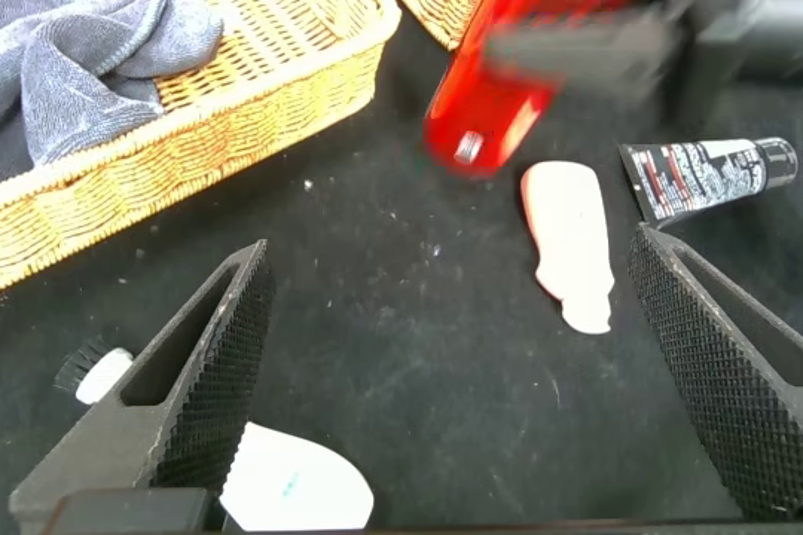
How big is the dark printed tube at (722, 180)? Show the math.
Physical size ~ 12.9 cm
Edges: (632, 185), (794, 177)
Size in pixels = sqrt((794 - 632)**2 + (185 - 177)**2) = 162 px
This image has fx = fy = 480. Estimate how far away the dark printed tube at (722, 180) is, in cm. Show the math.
Distance = focal length * physical size / size in pixels = 480 * 12.9 / 162 = 38.2 cm
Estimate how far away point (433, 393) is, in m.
0.270
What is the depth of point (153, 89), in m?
0.268
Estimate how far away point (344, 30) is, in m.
0.315
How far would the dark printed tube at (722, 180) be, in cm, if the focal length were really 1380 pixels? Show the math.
Distance = focal length * physical size / size in pixels = 1380 * 12.9 / 162 = 109.9 cm
